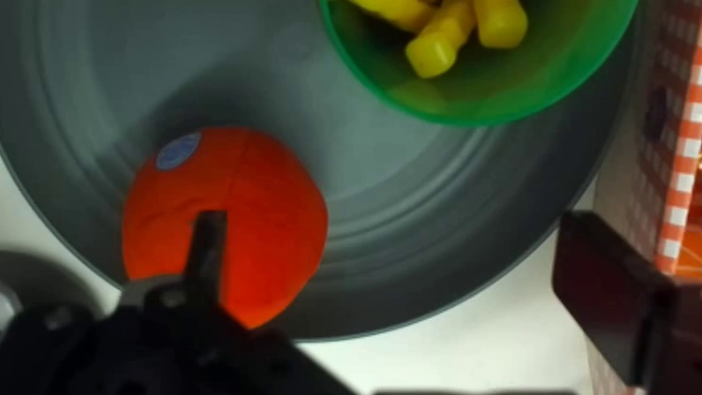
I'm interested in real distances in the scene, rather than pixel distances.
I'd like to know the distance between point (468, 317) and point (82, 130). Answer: Going straight from point (468, 317) to point (82, 130) covers 21 cm.
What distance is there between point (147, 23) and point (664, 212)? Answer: Between point (147, 23) and point (664, 212), the distance is 20 cm.
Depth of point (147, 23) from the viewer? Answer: The camera is separated from point (147, 23) by 28 cm.
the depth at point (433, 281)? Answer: The image puts point (433, 281) at a depth of 31 cm.
